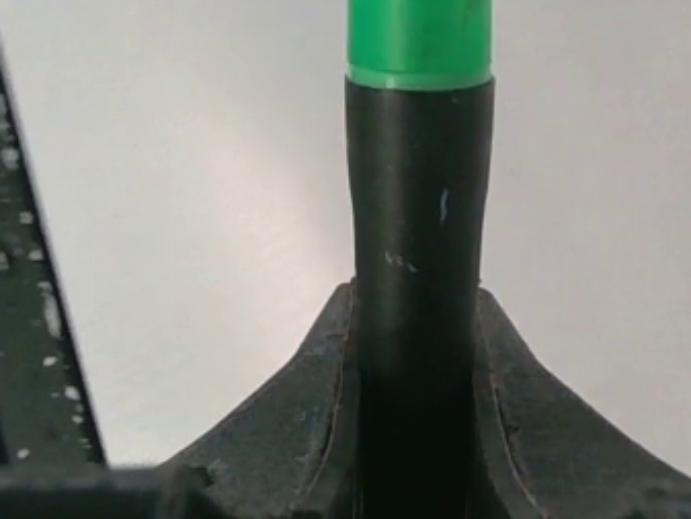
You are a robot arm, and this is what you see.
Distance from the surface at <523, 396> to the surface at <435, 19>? ~0.042m.
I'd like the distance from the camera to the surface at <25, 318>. ~0.390m.
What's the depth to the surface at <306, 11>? ~0.351m.
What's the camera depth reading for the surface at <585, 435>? ~0.085m.
